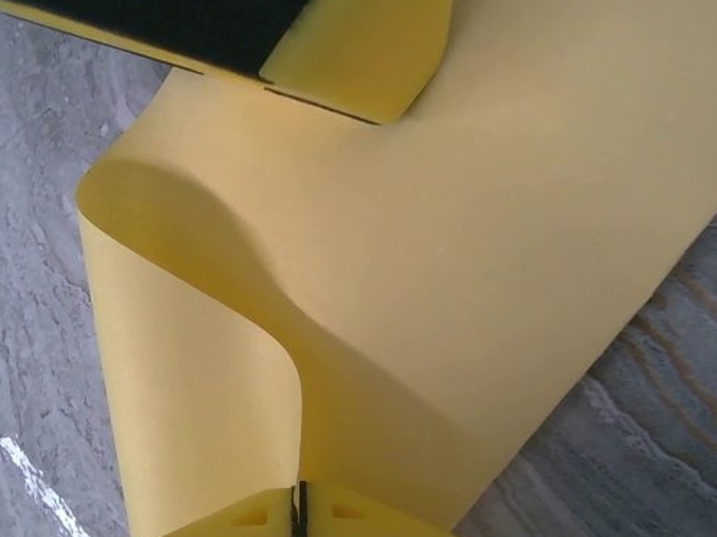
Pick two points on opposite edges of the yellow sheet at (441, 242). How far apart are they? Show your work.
Actual span: about 10.3 cm
Edge pixels: (88, 262), (701, 228)
Apparent span = sqrt((701 - 88)^2 + (262 - 228)^2) = 614 px
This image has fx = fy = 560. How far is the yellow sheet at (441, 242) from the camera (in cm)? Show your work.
Distance = focal length * actual span / apparent span = 560 * 10.3 / 614 = 9.4 cm
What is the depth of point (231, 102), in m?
0.104
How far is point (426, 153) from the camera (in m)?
0.090
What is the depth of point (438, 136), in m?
0.089
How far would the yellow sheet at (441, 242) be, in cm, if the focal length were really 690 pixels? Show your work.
Distance = focal length * actual span / apparent span = 690 * 10.3 / 614 = 11.6 cm
